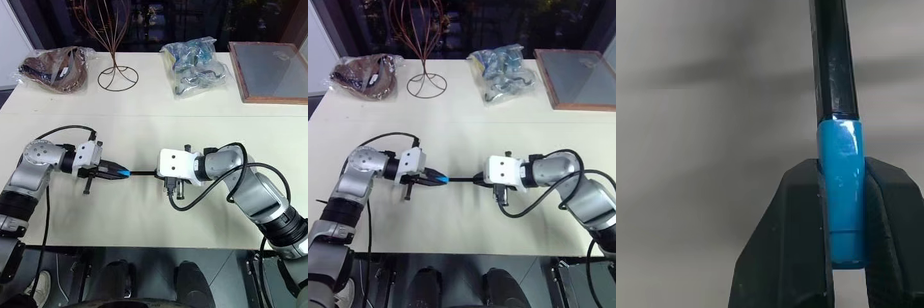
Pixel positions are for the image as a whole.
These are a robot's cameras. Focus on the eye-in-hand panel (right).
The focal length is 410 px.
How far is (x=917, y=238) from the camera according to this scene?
67 millimetres

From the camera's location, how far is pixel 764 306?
61mm

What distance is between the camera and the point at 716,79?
0.184m

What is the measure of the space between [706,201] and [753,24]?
0.098 metres

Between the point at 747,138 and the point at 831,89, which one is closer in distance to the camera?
the point at 831,89

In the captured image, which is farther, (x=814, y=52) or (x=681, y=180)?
(x=681, y=180)

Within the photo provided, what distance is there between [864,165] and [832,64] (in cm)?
2.8

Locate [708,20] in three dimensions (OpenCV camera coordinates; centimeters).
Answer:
(-3.1, -6.8, 20.9)

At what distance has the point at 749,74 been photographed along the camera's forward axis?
18.2 centimetres

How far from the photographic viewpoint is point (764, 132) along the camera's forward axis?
0.531 ft

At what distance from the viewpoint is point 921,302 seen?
5.9cm

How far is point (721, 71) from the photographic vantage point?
7.34 inches

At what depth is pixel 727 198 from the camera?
14.8 centimetres

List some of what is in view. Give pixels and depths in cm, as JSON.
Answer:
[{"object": "black shaft", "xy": [834, 47], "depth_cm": 10.6}, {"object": "light-blue cap", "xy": [840, 191], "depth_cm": 8.8}]

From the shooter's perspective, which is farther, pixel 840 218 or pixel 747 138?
pixel 747 138

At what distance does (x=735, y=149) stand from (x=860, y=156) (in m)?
0.076

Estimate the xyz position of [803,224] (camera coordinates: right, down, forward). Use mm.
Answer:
(6, 12, 71)

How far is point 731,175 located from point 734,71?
0.056m
